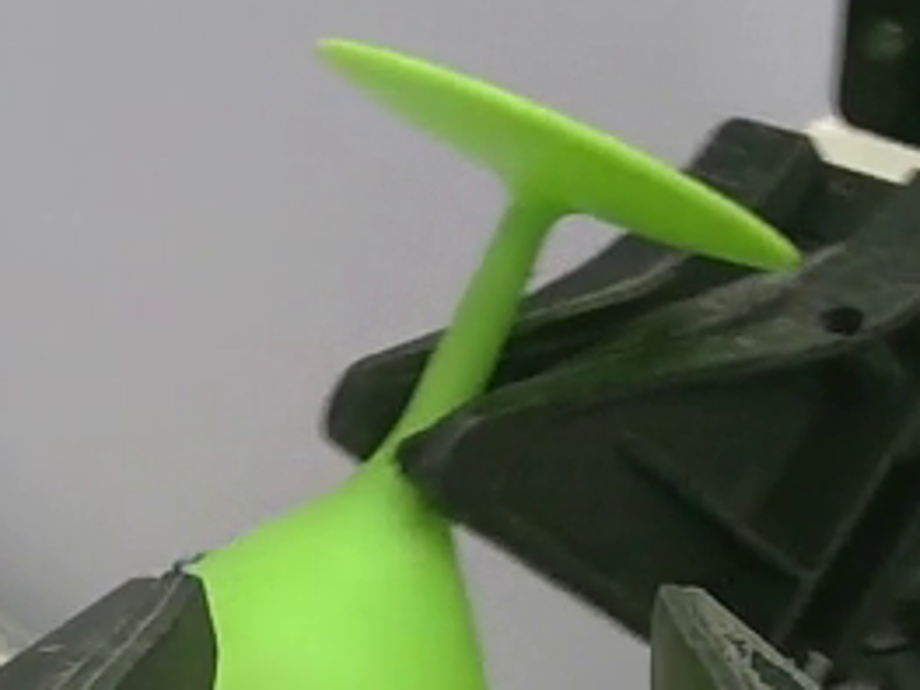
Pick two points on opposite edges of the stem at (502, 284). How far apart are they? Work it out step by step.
True size ~ 3.7 cm
Opposite edges: (427, 426), (544, 206)
Apparent size = sqrt((544 - 427)**2 + (426 - 206)**2) = 249 px
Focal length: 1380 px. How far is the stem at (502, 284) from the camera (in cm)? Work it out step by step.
Distance = focal length * true size / apparent size = 1380 * 3.7 / 249 = 20.5 cm
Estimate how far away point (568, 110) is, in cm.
77.4
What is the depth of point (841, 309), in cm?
22.9
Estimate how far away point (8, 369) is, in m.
0.938
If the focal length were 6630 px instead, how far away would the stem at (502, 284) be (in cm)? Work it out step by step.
Distance = focal length * true size / apparent size = 6630 * 3.7 / 249 = 98.5 cm
